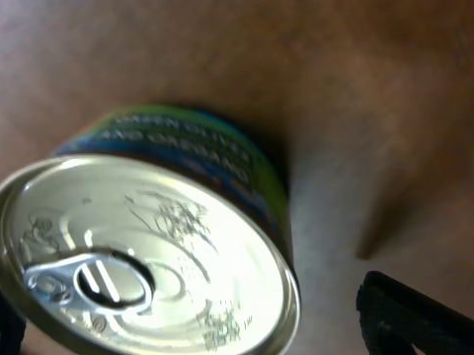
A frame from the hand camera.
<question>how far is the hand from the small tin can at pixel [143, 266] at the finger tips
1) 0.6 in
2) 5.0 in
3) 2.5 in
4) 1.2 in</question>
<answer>4</answer>
